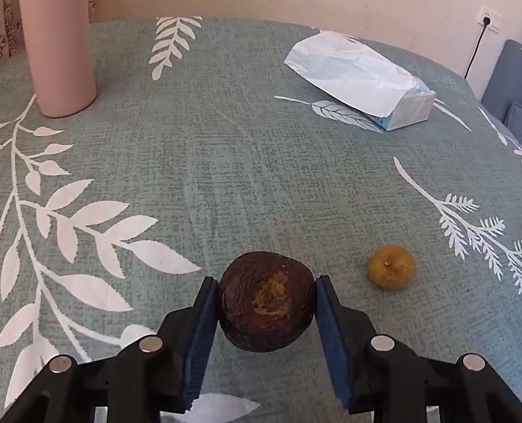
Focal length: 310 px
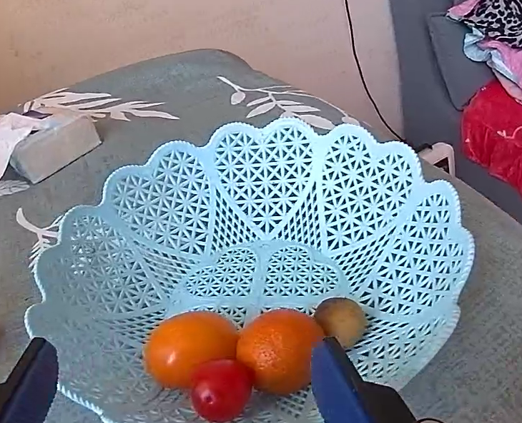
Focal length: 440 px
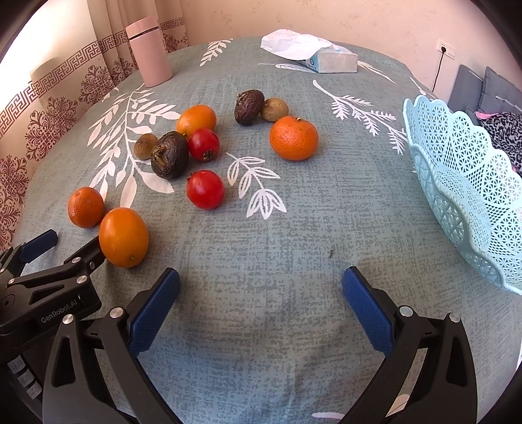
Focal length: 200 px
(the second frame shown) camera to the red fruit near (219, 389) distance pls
6.3 inches

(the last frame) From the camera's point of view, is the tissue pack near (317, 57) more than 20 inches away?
No

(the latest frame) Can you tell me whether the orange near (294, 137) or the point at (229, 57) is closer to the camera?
The orange near (294, 137)

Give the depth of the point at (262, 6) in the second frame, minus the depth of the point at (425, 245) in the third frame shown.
44.8 inches

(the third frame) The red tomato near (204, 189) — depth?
5.1 inches

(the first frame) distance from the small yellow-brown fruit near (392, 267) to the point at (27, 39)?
13.1 inches

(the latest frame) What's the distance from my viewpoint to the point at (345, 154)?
6.4 inches

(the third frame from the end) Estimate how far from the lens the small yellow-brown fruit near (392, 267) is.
6.4 inches

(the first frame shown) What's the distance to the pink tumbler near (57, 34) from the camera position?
7.5 inches

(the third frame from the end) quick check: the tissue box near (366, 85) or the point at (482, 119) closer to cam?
The tissue box near (366, 85)

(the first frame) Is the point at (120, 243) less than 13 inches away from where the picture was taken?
Yes

